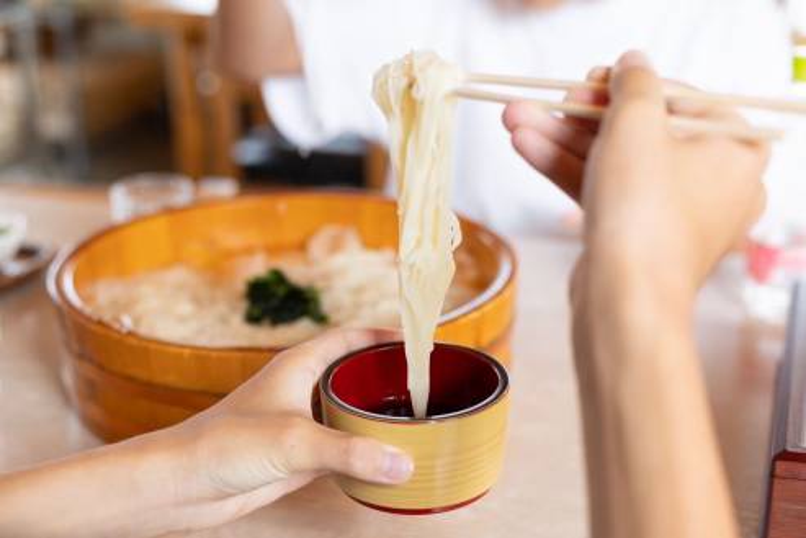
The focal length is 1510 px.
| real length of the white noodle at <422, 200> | 198 mm |
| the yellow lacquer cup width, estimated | 93 mm |
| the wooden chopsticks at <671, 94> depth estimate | 741 mm |
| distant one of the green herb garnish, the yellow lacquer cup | The green herb garnish |
